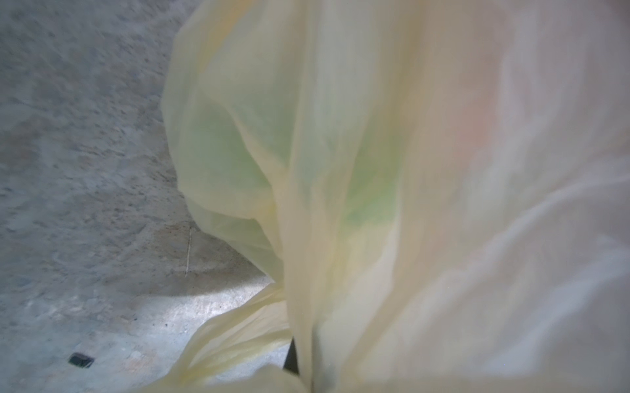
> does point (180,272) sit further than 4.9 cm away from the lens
Yes.
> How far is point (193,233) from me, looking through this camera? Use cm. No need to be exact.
11 cm.
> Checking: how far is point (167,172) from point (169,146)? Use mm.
11 mm.
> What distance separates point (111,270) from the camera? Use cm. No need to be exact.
9 cm.
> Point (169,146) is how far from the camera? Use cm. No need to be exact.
10 cm.
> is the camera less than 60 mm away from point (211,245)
No.
